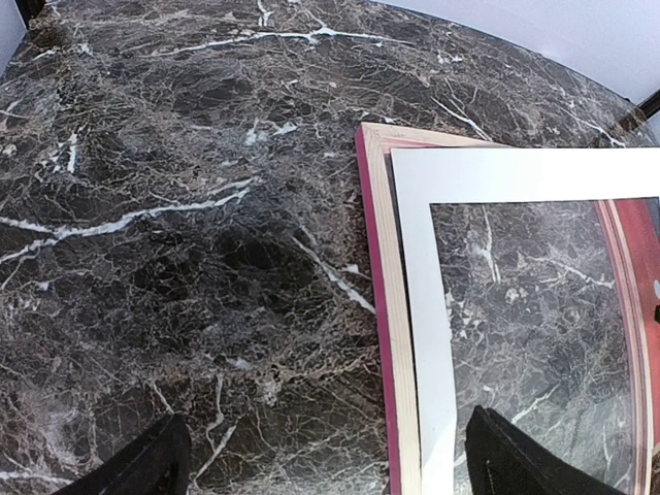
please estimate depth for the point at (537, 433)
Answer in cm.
23.3cm
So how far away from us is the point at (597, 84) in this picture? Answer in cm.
47.4cm
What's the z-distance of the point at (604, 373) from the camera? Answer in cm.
26.8cm
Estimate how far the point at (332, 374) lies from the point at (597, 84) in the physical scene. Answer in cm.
69.4cm
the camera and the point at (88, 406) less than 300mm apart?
Yes
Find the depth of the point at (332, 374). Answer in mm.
219mm
